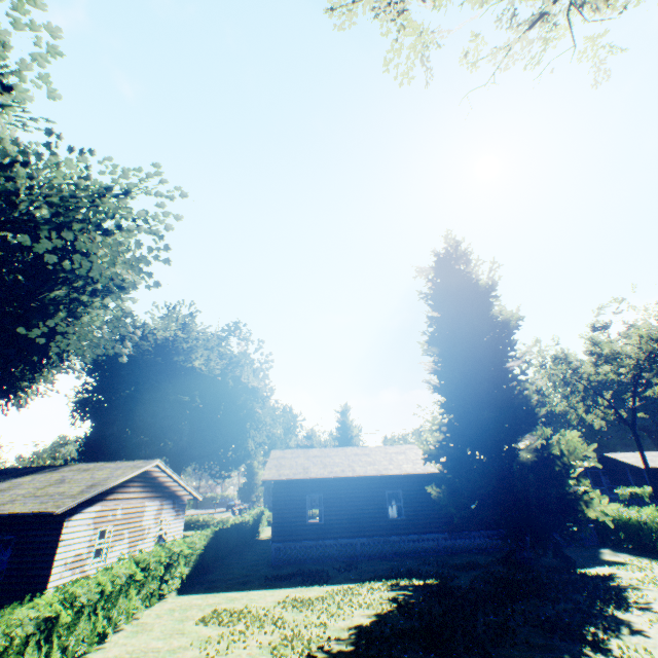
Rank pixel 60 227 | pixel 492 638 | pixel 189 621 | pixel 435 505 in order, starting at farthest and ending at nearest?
pixel 435 505 > pixel 60 227 > pixel 189 621 > pixel 492 638

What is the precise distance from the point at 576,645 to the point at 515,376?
11996mm

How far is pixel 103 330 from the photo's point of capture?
21.8m

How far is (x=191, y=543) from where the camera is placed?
1655 cm

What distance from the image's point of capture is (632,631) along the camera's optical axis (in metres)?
9.20

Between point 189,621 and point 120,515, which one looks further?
point 120,515

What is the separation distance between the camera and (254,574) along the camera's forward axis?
1720 centimetres

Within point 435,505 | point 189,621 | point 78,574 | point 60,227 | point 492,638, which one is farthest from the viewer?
point 435,505

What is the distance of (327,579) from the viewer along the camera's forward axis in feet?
51.3

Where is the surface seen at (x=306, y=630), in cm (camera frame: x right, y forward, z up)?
(-69, 1020, -936)

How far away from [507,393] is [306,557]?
1503cm

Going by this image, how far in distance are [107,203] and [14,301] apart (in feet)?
20.2

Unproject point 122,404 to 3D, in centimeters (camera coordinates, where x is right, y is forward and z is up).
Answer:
(-2162, 3450, -792)

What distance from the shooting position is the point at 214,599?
530 inches

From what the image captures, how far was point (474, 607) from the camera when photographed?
1132 centimetres

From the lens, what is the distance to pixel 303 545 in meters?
19.5

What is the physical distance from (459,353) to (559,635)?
1229 cm

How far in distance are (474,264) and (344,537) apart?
19116 mm

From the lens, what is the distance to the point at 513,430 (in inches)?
750

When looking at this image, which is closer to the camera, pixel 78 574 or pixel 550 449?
pixel 78 574

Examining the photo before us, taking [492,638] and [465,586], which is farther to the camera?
[465,586]

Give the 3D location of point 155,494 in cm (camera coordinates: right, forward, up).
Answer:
(-1051, 1995, -1001)

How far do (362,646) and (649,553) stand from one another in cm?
1879
